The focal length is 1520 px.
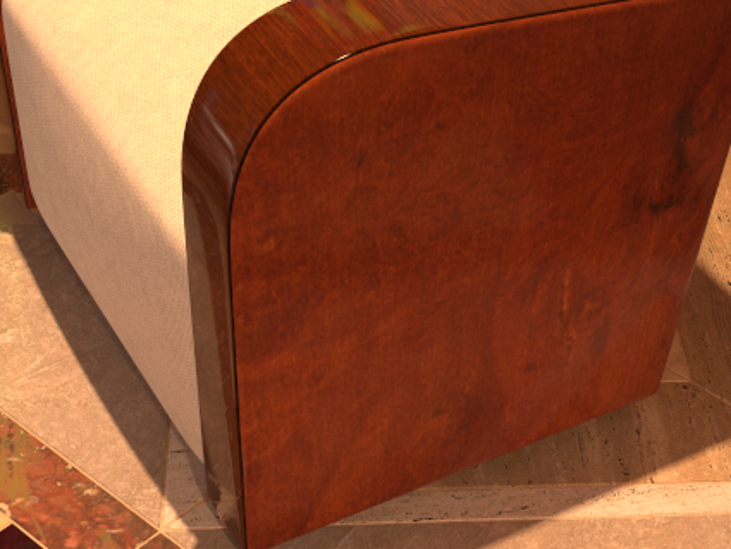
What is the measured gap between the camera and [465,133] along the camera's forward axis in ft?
4.38

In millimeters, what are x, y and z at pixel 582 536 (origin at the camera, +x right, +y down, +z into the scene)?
(232, 281, 1616)

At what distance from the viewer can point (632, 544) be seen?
161 cm

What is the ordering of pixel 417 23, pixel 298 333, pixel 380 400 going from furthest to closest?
pixel 380 400 → pixel 298 333 → pixel 417 23

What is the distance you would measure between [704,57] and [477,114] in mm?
252

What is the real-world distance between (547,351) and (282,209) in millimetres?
410

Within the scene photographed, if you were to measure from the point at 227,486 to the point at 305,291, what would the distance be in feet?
0.86

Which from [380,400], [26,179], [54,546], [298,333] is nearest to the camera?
[298,333]

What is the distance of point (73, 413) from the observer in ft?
5.76

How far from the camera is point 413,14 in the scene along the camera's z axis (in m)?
1.28

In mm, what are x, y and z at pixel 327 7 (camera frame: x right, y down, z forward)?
(-30, -219, 1281)

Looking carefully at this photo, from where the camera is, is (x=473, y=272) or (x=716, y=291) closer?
(x=473, y=272)

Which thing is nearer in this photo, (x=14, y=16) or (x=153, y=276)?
(x=153, y=276)

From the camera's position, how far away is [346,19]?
49.8 inches

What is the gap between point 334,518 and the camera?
157 centimetres

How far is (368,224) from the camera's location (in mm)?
1346

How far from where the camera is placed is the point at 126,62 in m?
1.62

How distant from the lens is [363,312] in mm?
1408

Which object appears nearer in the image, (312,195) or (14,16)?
(312,195)

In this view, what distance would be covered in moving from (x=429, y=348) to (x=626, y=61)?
335mm

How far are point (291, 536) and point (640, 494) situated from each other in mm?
395

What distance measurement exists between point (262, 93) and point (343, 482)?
47 cm

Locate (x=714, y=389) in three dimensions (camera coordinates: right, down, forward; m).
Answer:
(0.42, 0.14, 1.79)
